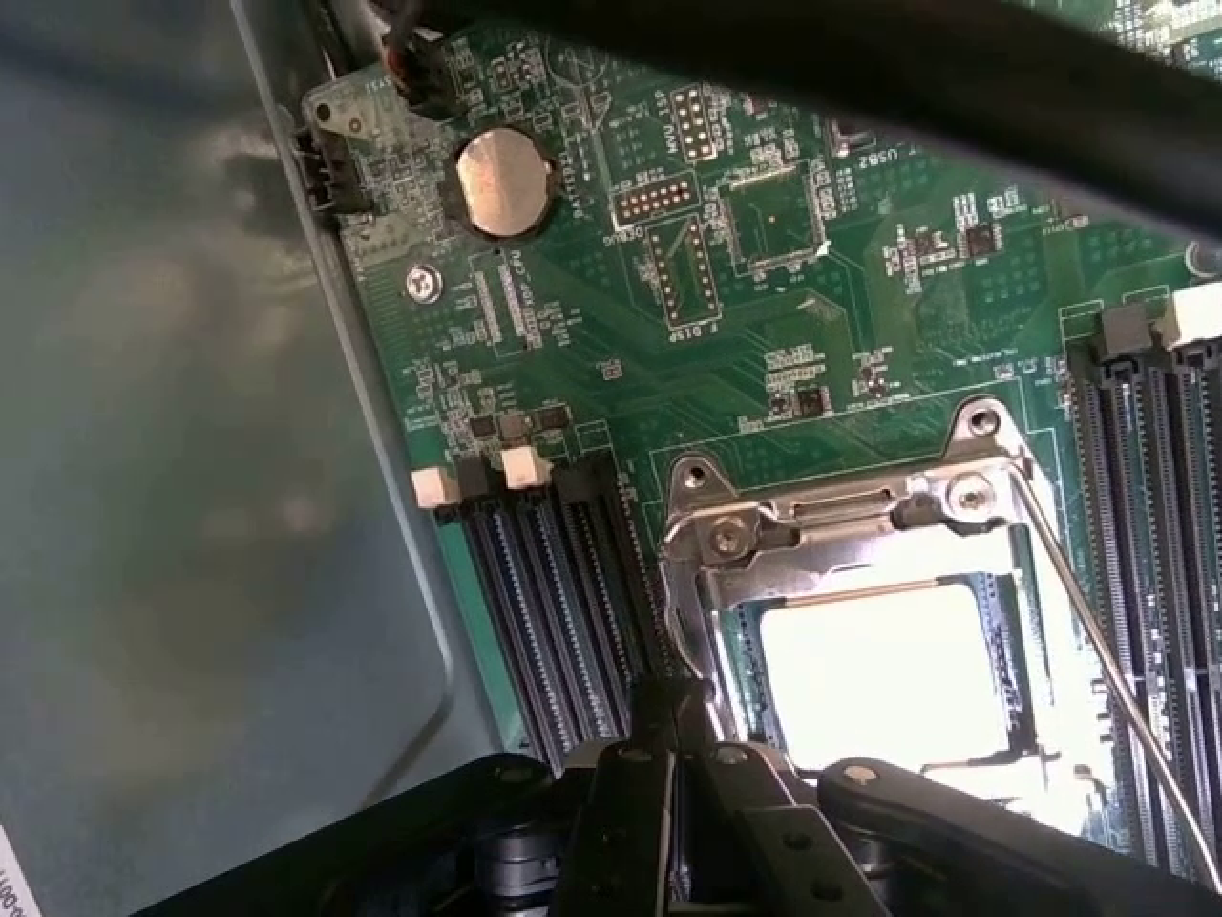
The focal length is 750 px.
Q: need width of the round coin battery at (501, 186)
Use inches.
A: 0.7 inches
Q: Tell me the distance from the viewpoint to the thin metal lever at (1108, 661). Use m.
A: 0.144 meters
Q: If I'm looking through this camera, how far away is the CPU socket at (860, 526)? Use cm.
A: 14.5 centimeters
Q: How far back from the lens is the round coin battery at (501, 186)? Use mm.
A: 146 millimeters
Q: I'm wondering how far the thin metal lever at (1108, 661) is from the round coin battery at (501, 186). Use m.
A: 0.150 meters
